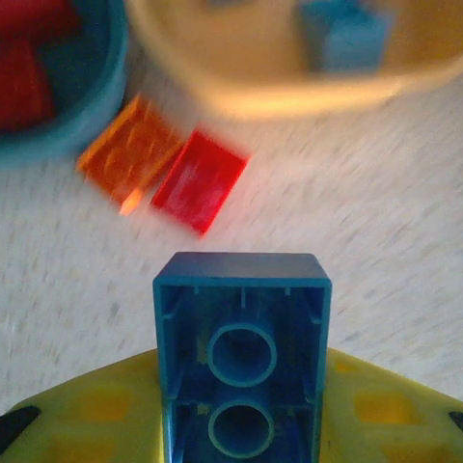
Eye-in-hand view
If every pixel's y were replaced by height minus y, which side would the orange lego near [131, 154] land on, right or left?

left

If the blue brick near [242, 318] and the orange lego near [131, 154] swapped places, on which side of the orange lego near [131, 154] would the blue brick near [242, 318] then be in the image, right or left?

left

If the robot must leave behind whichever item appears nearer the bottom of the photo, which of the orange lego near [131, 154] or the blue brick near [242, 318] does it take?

the orange lego

